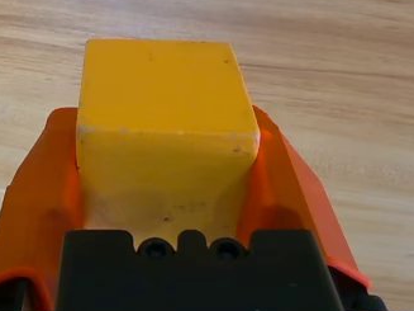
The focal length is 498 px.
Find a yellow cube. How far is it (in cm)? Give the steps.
Position in the image: (165, 111)
Edges: (76, 140), (259, 146)
Size in pixels = √((259 - 76)² + (146 - 140)²) = 183 px
Physical size ≈ 4.4 cm
Distance from the camera = focal length × physical size / size in pixels = 498 × 4.4 / 183 = 12.0 cm
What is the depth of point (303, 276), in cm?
7.7
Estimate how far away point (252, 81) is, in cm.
24.2
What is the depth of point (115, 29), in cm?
23.2
